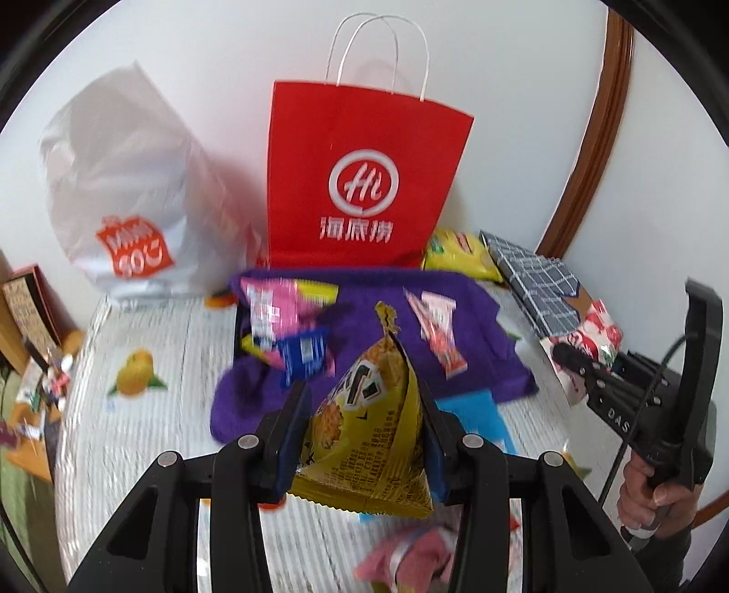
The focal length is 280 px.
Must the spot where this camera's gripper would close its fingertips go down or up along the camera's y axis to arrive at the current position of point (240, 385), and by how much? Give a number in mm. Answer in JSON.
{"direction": "down", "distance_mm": 28}

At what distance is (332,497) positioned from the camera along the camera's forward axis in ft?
0.289

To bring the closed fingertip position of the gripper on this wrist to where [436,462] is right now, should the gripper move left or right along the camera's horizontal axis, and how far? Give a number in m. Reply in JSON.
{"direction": "right", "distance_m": 0.022}

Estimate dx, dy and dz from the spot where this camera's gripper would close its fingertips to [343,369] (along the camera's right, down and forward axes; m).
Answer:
(-0.018, 0.023, 0.174)

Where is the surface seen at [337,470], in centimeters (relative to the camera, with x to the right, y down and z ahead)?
(-0.7, 5.0, 8.2)

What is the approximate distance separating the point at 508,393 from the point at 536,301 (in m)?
0.197

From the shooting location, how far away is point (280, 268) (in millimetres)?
365

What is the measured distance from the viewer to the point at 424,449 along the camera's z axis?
0.083 meters

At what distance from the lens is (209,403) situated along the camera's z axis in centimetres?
24.7

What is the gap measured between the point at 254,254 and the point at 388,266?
19.7 cm

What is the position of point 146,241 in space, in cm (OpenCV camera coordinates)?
(-23.8, -8.5, 23.9)

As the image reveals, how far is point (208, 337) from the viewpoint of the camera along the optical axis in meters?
0.300

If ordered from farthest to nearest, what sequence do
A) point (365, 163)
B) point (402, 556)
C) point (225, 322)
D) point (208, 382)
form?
point (225, 322) > point (365, 163) > point (208, 382) > point (402, 556)

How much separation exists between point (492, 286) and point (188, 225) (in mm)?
491

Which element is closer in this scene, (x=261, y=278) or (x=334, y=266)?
(x=261, y=278)

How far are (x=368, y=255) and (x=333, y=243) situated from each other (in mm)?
54

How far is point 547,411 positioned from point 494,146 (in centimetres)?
47.1

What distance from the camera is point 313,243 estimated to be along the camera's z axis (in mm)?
354

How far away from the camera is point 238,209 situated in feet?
1.097

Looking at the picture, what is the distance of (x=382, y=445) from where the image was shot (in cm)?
7.9

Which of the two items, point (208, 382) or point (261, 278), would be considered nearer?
point (208, 382)

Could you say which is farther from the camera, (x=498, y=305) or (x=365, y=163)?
(x=498, y=305)

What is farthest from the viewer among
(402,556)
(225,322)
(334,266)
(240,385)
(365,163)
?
(334,266)

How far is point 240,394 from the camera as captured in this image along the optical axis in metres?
0.231

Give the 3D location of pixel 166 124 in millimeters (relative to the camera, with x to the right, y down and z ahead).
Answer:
(-186, -186, 173)

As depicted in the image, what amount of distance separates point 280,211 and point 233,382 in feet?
0.662

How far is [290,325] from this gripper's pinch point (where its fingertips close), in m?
0.149
